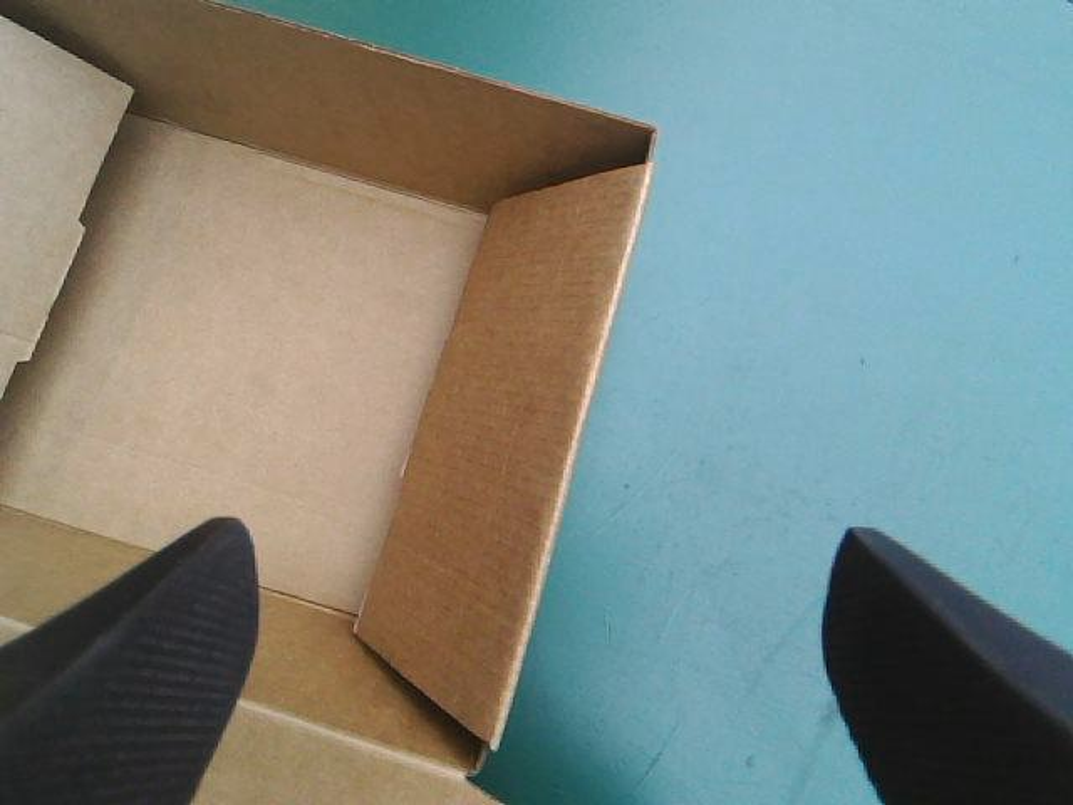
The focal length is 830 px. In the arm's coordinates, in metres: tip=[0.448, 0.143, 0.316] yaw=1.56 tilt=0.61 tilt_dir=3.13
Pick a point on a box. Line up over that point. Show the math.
Box: pixel (344, 255)
Spot straight below the gripper: (536, 576)
Gap right in the image ≈ -0.087 m
Gap up in the image ≈ 0.135 m
Image right, in the arm's axes = (cos(yaw), sin(yaw)) = (cos(1.56), sin(1.56)) = (0.011, 1.000)
Image up, in the arm's axes = (-sin(yaw), cos(yaw)) = (-1.000, 0.011)
Move = gap right · image right + gap up · image up = -0.087 · (0.011, 1.000) + 0.135 · (-1.000, 0.011) = (-0.136, -0.086) m
Goal = tip + move = (0.448, 0.143) + (-0.136, -0.086) = (0.312, 0.057) m
Length of the move = √((-0.136)² + (-0.086)²) = 0.161 m
Lined up to begin with (within 0.02 m)? 0.161 ≥ 0.02, so no
